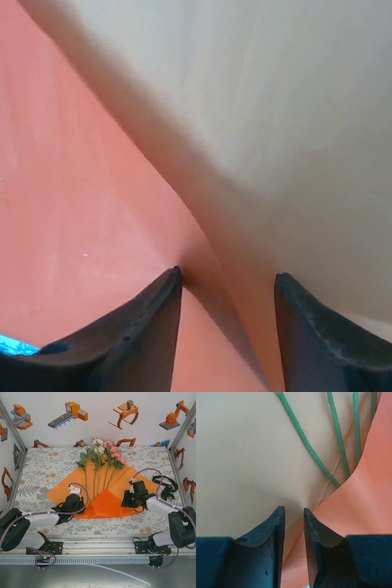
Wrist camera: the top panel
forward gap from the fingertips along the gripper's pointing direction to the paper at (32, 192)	3.8 cm
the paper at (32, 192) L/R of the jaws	left
